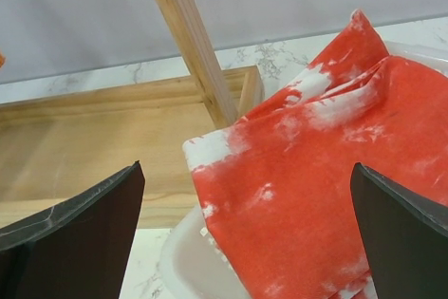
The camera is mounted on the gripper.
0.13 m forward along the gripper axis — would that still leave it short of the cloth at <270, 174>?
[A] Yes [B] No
B
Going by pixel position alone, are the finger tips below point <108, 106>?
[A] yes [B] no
A
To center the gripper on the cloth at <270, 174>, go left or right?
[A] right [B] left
A
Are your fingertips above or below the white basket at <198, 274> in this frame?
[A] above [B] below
A
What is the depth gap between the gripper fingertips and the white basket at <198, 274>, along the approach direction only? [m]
0.024 m
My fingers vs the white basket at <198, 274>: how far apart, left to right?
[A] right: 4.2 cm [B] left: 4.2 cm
B
